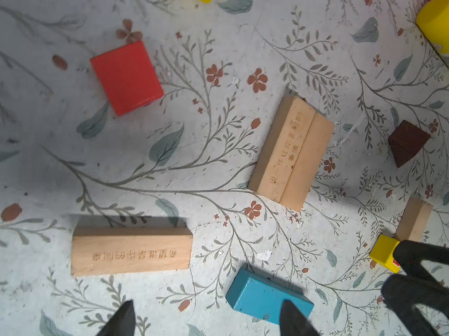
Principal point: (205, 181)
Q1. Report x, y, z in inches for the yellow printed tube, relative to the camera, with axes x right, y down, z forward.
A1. (8.5, -5.4, 8.2)

